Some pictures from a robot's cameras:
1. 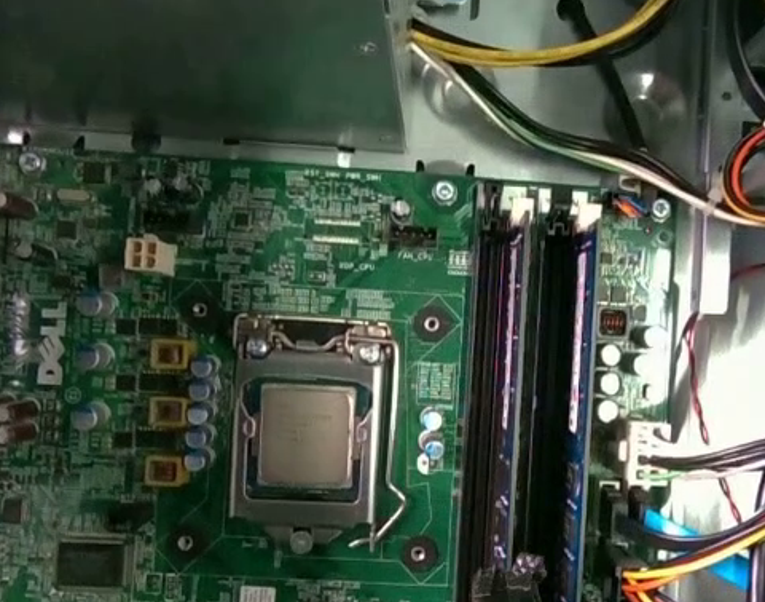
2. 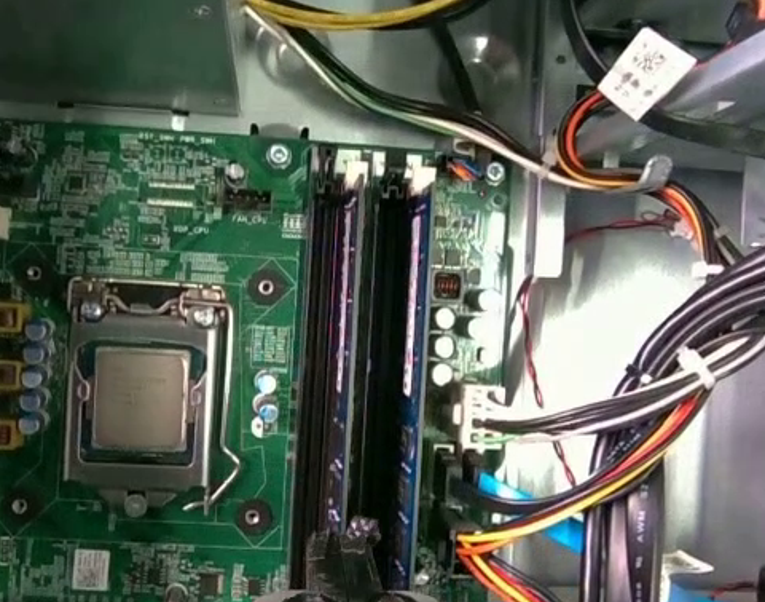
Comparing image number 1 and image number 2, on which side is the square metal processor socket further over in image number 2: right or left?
left
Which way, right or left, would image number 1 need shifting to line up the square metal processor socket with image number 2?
left
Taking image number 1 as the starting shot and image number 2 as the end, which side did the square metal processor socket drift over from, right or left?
right
